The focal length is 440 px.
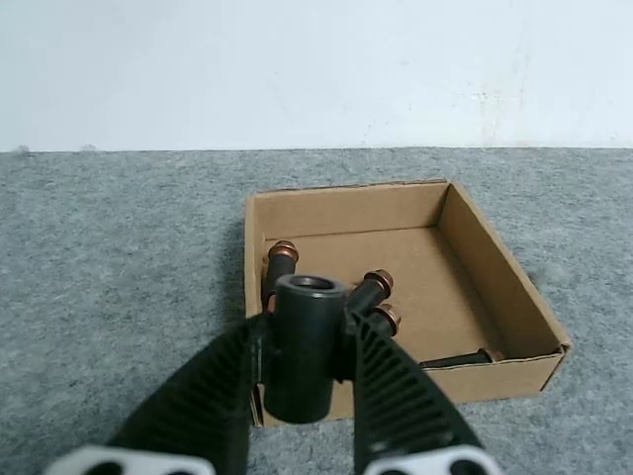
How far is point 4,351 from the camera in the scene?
0.247 metres

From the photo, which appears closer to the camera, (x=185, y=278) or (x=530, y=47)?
(x=185, y=278)

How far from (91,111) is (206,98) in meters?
0.107

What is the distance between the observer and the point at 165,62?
396 mm

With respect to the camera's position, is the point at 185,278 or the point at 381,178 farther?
the point at 381,178

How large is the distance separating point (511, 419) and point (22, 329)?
275mm

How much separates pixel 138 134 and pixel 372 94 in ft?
0.750

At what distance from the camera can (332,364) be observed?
0.406 feet

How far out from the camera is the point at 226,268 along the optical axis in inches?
12.06

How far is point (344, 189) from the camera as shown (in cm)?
31.5

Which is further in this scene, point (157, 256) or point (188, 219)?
point (188, 219)

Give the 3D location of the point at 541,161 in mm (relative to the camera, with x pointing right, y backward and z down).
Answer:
(212, -444, -76)

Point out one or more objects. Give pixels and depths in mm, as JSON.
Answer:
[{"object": "sleeve", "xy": [299, 346], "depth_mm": 119}]

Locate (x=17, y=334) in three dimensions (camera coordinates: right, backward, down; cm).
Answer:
(-17.8, -25.6, 5.6)

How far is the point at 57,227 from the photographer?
34.0 cm

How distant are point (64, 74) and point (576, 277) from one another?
0.448 meters

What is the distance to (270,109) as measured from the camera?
42.8cm

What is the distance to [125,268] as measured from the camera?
304mm
